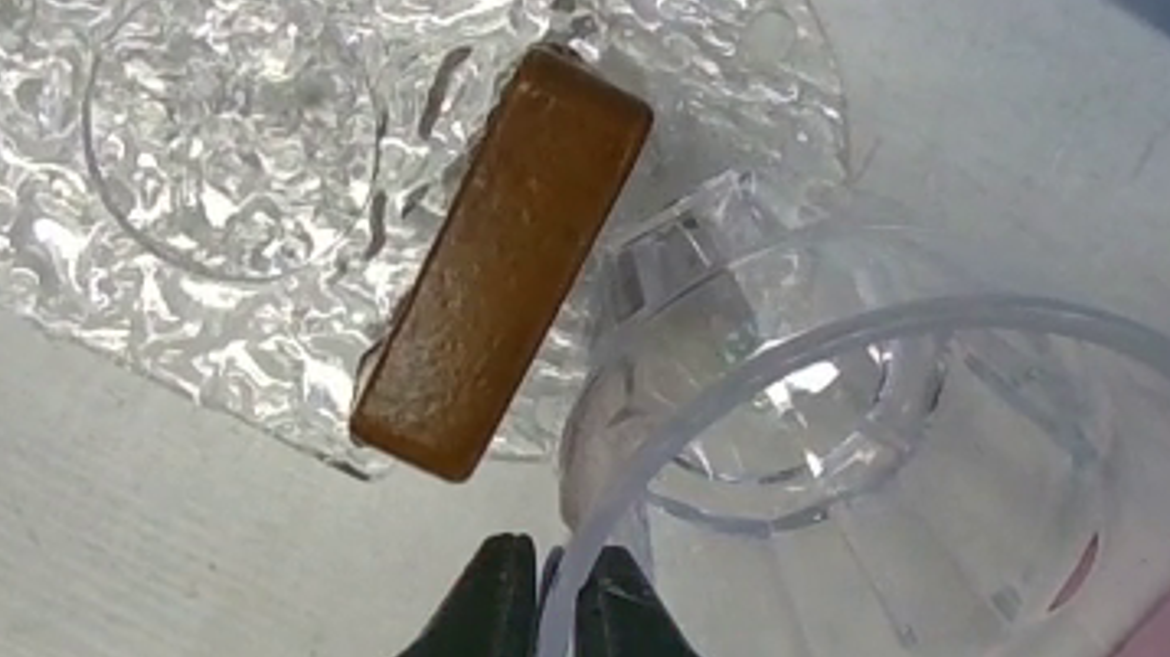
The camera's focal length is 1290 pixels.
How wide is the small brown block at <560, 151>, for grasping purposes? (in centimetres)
1.8 cm.
